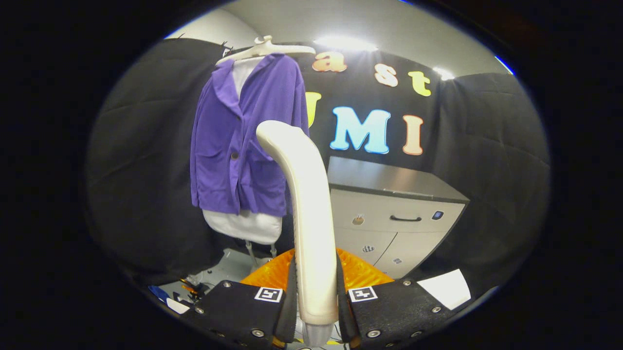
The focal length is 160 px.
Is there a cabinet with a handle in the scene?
Yes, there is a pale cabinet with a dark handle and a grey top.
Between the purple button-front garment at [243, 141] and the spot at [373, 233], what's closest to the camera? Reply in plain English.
Looks like the purple button-front garment at [243, 141].
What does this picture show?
It shows a wide-angle view from a gripper holding a curved off-white object, with a hanging purple garment, a pale cabinet and colourful letters on a black backdrop.
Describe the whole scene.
A gripper at the bottom of the view holds up a curved, off-white object in a space lined with black cloth. A purple button-front garment hangs on a white hanger on the left, and a pale cabinet with a grey top stands on the right. Colourful letters are fixed to the dark backdrop above the cabinet.
